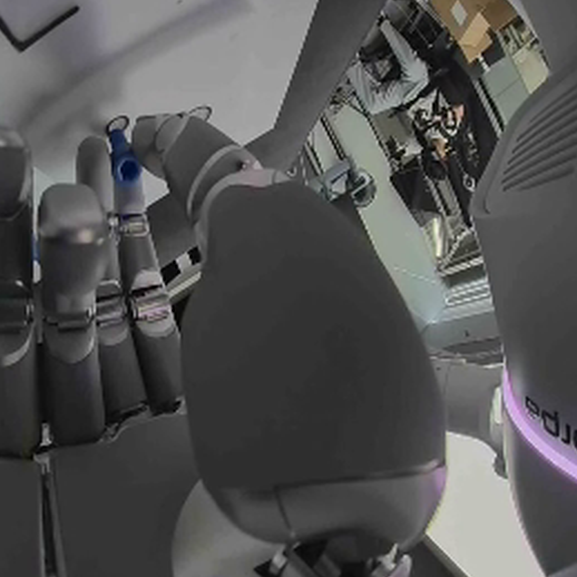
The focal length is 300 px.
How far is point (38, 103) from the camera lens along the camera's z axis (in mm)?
76

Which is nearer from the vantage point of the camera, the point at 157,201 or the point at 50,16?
the point at 50,16

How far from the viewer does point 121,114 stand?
0.109 metres

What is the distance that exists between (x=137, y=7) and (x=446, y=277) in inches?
170.67

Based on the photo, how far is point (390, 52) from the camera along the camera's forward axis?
2.320 meters

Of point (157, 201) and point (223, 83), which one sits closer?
point (223, 83)

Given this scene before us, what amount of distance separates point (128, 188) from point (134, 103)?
32mm

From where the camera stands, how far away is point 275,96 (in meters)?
0.214

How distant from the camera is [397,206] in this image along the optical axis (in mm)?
3515

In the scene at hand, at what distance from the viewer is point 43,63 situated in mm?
64

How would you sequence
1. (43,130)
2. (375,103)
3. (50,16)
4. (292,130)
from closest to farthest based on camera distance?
(50,16) < (43,130) < (292,130) < (375,103)

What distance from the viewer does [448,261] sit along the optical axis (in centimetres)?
373.8

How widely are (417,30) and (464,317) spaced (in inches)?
109.54

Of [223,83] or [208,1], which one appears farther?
[223,83]

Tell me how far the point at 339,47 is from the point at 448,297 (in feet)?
13.931

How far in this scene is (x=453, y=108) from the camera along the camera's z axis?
2360mm

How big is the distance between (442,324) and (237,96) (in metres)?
4.348

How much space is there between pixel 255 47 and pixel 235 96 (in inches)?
1.39

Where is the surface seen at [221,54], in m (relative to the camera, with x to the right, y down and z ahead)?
(-0.027, -0.088, 0.121)

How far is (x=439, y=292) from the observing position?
391.2 centimetres

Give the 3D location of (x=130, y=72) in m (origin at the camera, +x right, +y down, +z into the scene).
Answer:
(-0.059, -0.068, 0.092)

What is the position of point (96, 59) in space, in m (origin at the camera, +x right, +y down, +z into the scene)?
(-0.068, -0.068, 0.080)

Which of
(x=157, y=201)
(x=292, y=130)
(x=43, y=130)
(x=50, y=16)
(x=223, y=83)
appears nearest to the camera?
(x=50, y=16)
